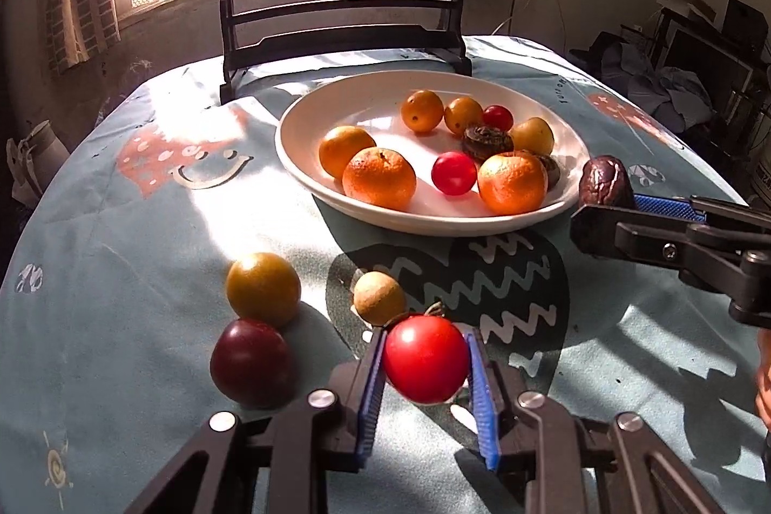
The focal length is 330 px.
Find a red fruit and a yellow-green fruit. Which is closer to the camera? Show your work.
Red fruit: pixel (426, 354), depth ~ 10.1 cm
Yellow-green fruit: pixel (378, 296), depth ~ 15.4 cm
Depths: 10.1 < 15.4
Answer: red fruit
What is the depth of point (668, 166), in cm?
31.5
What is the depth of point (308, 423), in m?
0.068
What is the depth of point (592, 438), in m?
0.066
